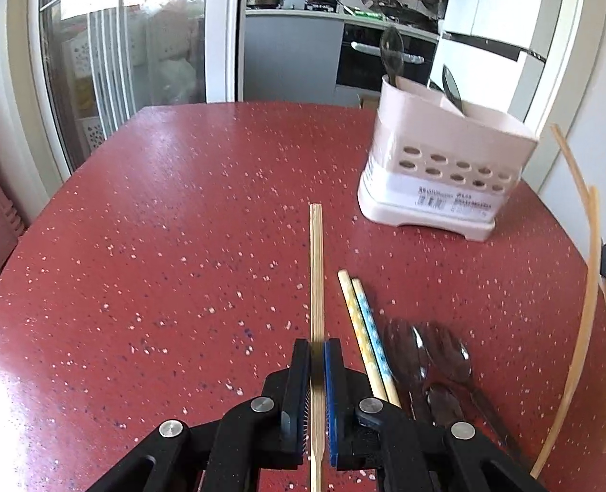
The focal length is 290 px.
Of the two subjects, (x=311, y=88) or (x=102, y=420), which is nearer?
(x=102, y=420)

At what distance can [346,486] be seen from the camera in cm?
12.3

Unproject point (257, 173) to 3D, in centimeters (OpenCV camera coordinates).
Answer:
(-5.4, -8.5, 33.7)

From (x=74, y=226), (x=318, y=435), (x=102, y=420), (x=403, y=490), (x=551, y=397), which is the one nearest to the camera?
(x=403, y=490)

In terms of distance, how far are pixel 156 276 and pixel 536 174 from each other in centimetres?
69.3

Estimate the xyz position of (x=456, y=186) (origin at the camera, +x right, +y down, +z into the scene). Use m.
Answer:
(0.141, -0.058, 0.244)

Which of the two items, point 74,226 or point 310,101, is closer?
point 74,226

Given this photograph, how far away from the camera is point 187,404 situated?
15.3 centimetres

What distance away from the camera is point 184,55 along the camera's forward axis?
601mm

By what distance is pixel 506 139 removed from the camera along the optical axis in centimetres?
19.7

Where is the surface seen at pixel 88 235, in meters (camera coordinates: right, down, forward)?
(-0.227, -0.017, 0.252)

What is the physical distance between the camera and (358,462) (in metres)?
0.059

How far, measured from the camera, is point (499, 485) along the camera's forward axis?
0.128 ft

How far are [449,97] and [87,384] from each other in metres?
0.392

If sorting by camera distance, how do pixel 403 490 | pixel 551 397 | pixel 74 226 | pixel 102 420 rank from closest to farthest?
pixel 403 490 → pixel 102 420 → pixel 551 397 → pixel 74 226

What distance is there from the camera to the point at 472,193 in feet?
0.810

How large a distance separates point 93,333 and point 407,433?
225mm

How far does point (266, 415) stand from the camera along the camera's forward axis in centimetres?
6.9

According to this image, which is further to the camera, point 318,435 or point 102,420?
point 102,420

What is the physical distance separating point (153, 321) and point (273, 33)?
6.570 ft

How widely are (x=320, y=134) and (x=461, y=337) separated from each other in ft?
1.162

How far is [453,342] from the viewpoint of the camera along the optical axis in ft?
0.598

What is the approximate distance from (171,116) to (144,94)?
0.909 ft
